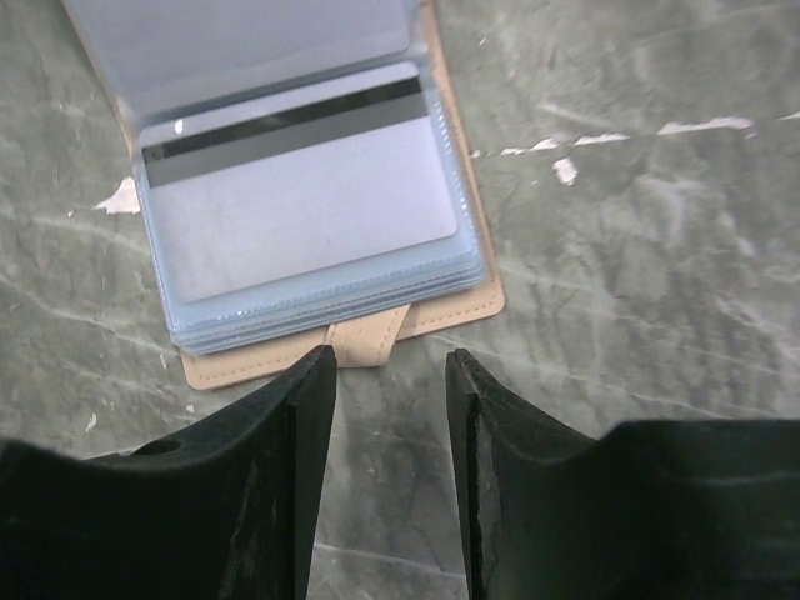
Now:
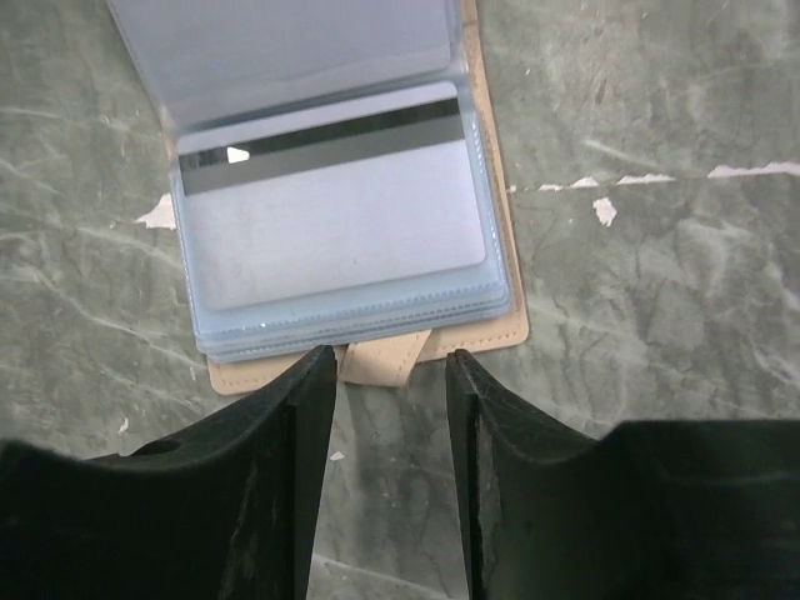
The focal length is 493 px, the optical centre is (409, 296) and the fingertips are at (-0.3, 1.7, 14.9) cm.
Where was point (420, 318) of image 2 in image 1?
[397, 293]
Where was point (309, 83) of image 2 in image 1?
[271, 66]
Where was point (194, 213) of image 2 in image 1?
[161, 205]
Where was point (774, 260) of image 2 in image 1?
[726, 209]
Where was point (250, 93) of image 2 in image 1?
[211, 76]
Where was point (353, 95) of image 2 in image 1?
[316, 79]
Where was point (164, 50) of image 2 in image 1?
[119, 39]
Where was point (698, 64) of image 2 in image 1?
[641, 28]
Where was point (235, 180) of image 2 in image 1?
[202, 169]
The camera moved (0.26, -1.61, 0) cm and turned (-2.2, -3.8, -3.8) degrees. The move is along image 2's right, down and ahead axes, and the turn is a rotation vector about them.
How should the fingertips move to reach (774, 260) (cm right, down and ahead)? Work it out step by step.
Same point in image 1: (726, 209)
Lens distortion: small
Corrected for the turn = (726, 209) rotated by (2.2, 3.8, 3.8) degrees = (783, 208)
Disparity in y = 208 - 260 = -52 px
Pixels from centre = 208 - 296 = -88 px
Depth = (focal length · move down - pixels from centre · move ahead) / disparity = (493 · (-1.61) - (-88) · 0) / (-52) = (-793.73 - 0) / (-52) = -793.73 / (-52) = 15.3 cm
Right of the camera ≈ 11.5 cm
Down from the camera ≈ -1.1 cm
From the fingertips = (right, down, depth) - fingertips = (11.5, -1.1, 15.3) - (-0.3, 1.7, 14.9) = (11.8, -2.8, 0.4) cm
Between the fingers? no
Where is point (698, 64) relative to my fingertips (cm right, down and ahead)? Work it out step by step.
Same point in image 1: (641, 28)
Lens distortion: small
Corrected for the turn = (641, 28) rotated by (2.2, 3.8, 3.8) degrees = (707, 11)
Disparity in y = 11 - 64 = -53 px
Pixels from centre = 11 - 296 = -285 px
Depth = (focal length · move down - pixels from centre · move ahead) / disparity = (493 · (-1.61) - (-285) · 0) / (-53) = (-793.73 - 0) / (-53) = -793.73 / (-53) = 15.0 cm
Right of the camera ≈ 8.9 cm
Down from the camera ≈ -7.2 cm
From the fingertips = (right, down, depth) - fingertips = (8.9, -7.2, 15.0) - (-0.3, 1.7, 14.9) = (9.2, -8.9, 0.1) cm
Between the fingers? no
